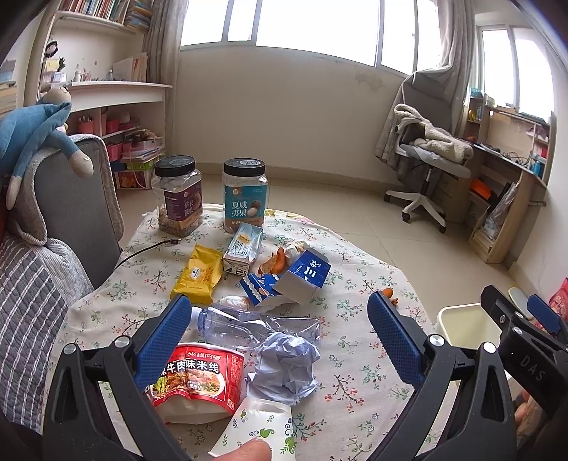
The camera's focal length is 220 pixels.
[request] How far does pixel (203, 270) lie from the point of view of this shot? [centimetres] Answer in JSON.
[reply] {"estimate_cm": 37.6}
[request] What depth would a depth sensor at the camera report for pixel (375, 244)? [centimetres] Answer in JSON.
[reply] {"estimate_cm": 103.7}
[request] Give the depth of pixel (349, 133) relative to the camera. [centimetres] Answer in JSON.
[reply] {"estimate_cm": 150.7}
[request] Work out how far pixel (287, 243) is from the camera's viewpoint. [centimetres] Answer in JSON.
[reply] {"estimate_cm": 43.8}
[request] Tell me the distance from the camera to pixel (276, 278). [centimetres] Answer in JSON.
[reply] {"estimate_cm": 35.6}
[request] Depth of pixel (212, 73) from the viewer? [centimetres] Answer in JSON.
[reply] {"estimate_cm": 122.2}
